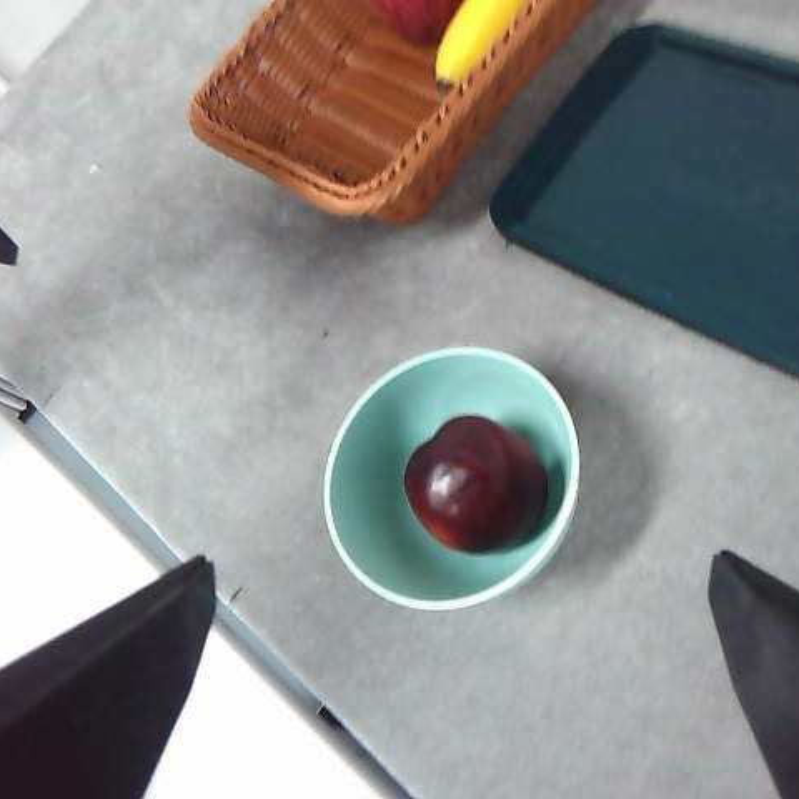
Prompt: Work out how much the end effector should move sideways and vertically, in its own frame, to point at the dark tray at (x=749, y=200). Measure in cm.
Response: 14.7 cm right / 2.6 cm up.

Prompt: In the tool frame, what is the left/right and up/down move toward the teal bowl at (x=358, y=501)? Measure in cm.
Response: 5.2 cm left / 10.9 cm down.

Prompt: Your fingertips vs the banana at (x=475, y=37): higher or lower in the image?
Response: Lower.

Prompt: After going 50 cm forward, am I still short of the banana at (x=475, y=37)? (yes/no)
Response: No.

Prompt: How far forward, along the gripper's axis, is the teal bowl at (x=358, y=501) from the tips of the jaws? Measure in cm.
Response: 22.1 cm.

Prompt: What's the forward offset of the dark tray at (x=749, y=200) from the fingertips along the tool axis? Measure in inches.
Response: 11.5 in.

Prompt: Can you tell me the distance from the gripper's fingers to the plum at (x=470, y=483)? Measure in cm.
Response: 19.6 cm.

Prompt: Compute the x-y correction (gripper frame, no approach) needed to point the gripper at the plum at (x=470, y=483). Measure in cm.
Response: 0.3 cm right / 7.8 cm down.

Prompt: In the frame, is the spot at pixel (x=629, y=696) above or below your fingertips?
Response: Below.

